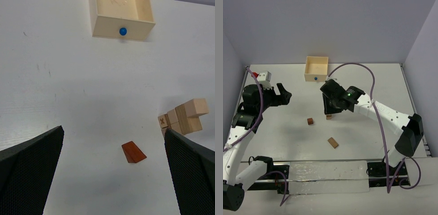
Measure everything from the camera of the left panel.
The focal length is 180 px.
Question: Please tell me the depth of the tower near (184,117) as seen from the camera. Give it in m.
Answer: The tower near (184,117) sits about 0.348 metres away.

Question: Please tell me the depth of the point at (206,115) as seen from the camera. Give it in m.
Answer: The point at (206,115) sits about 0.483 metres away.

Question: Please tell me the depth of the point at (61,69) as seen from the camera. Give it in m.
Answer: The point at (61,69) sits about 0.414 metres away.

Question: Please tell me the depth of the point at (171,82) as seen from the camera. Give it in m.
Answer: The point at (171,82) sits about 0.483 metres away.

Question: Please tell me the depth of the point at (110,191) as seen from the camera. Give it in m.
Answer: The point at (110,191) sits about 0.366 metres away.

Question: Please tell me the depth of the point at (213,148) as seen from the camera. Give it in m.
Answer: The point at (213,148) sits about 0.458 metres away.

